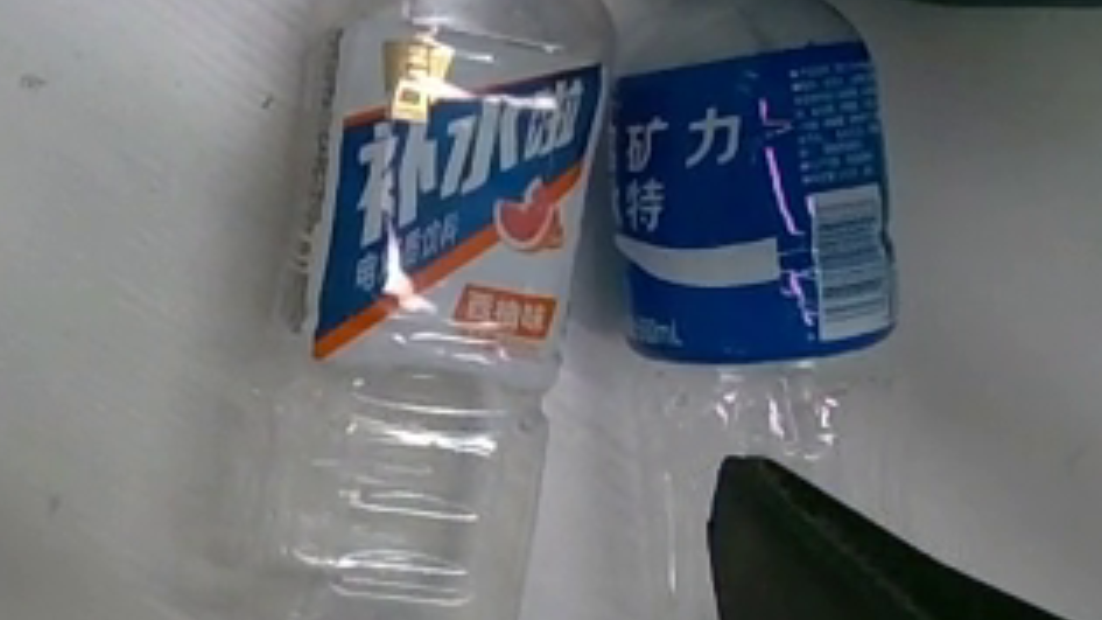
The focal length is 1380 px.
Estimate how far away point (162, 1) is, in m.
0.336
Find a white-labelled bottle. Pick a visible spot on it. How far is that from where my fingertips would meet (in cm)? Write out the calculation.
Where the fingertips would meet: at (322, 483), depth ≈ 14.9 cm
White-labelled bottle: at (456, 68), depth ≈ 28.4 cm
Ahead = object depth - fingertip depth = 28.4 - 14.9 = 13.5 cm
Right of the fingertips ≈ 2.3 cm
Down from the fingertips ≈ -7.0 cm
Distance = √(ahead² + right² + down²) = √(13.5² + 2.3² + (-7.0)²) = 15.4 cm
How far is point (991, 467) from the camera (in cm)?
38.7
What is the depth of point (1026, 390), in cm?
38.5
